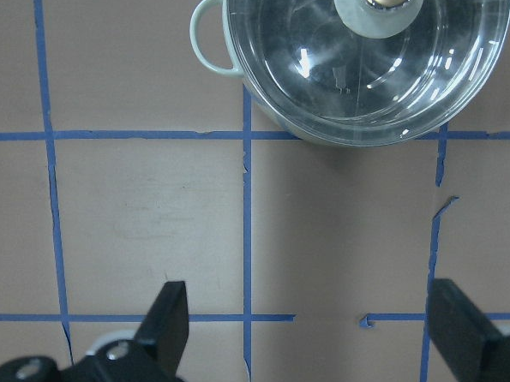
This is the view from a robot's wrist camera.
Query: From the fingertips, how far forward (along the gripper axis) is the lid at pixel (365, 74)? Answer in a sentence.
Result: The lid at pixel (365, 74) lies ahead of the gripper tips, along the gripper axis, by 305 millimeters.
Query: Before approaching the lid at pixel (365, 74), how far must I move horizontally and vertically to be lined up? Answer in a sentence.
Result: Depth aside, aligning with the lid at pixel (365, 74) needs a move of 77 millimeters to the right and 107 millimeters up.
